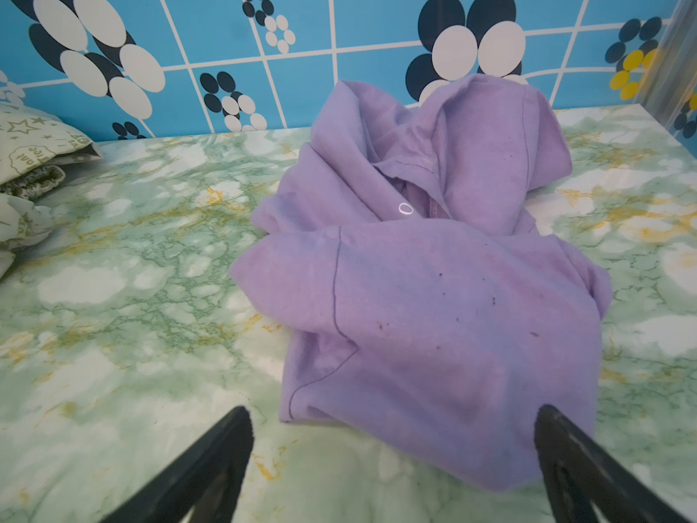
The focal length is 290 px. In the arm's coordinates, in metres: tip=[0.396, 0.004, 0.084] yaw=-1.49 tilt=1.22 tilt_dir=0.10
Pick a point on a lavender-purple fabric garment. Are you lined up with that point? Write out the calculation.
Lavender-purple fabric garment: at (425, 294)
Going straight down, the gripper lands at: (396, 454)
Gap right in the picture ≈ 0.017 m
Gap up in the picture ≈ 0.055 m
Picture right, in the arm's axes = (cos(yaw), sin(yaw)) = (cos(-1.49), sin(-1.49)) = (0.081, -0.997)
Picture up, in the arm's axes = (-sin(yaw), cos(yaw)) = (0.997, 0.081)
Move = gap right × picture right + gap up × picture up = 0.017 × (0.081, -0.997) + 0.055 × (0.997, 0.081) = (0.056, -0.012) m
New position = tip + move = (0.396, 0.004) + (0.056, -0.012) = (0.452, -0.008) m
Distance to move = √(0.056² + (-0.012)²) = 0.057 m
Lined up (within 0.02 m)? 0.057 ≥ 0.02, so no
